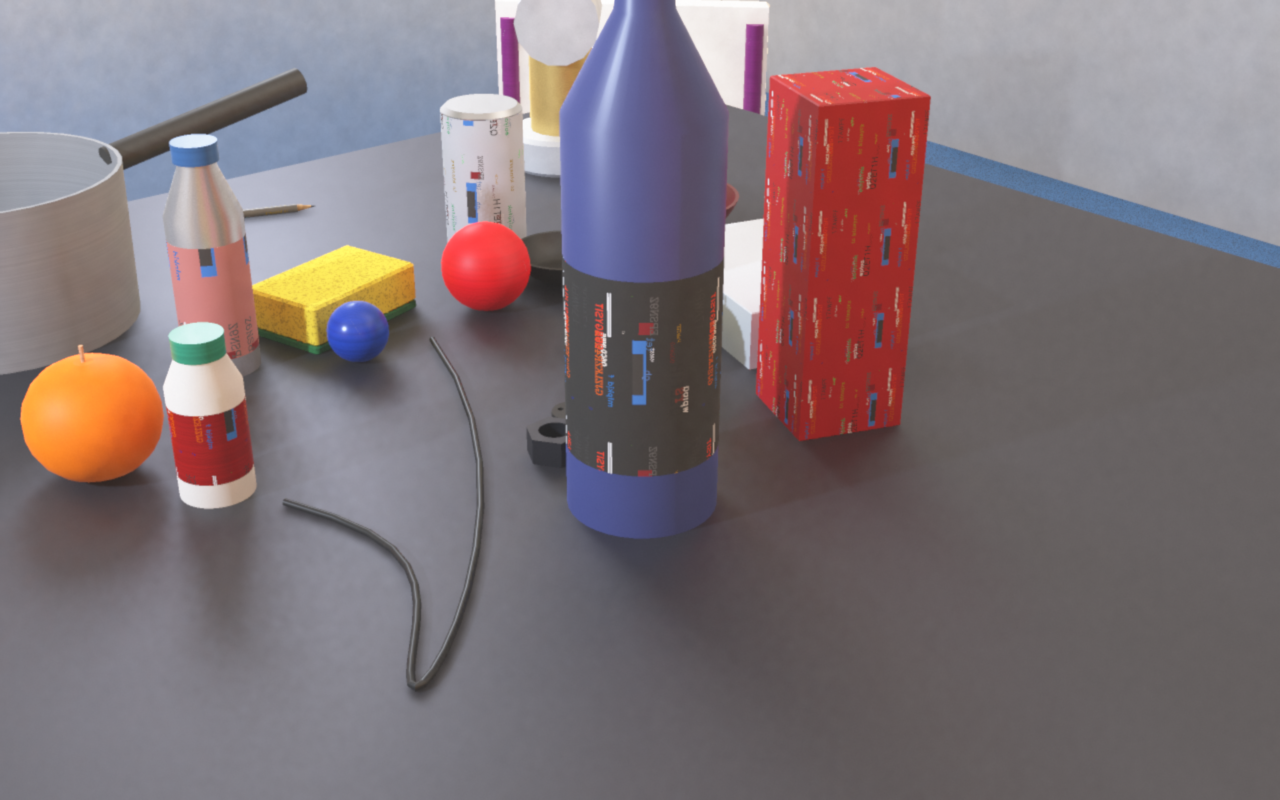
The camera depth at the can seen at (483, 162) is 46 inches.
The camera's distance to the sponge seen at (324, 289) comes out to 42 inches.
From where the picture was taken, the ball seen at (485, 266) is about 42 inches away.
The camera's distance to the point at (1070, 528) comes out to 33 inches.
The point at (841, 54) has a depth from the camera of 185 inches.
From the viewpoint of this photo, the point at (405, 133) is 167 inches away.
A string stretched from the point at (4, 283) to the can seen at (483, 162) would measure 15 inches.
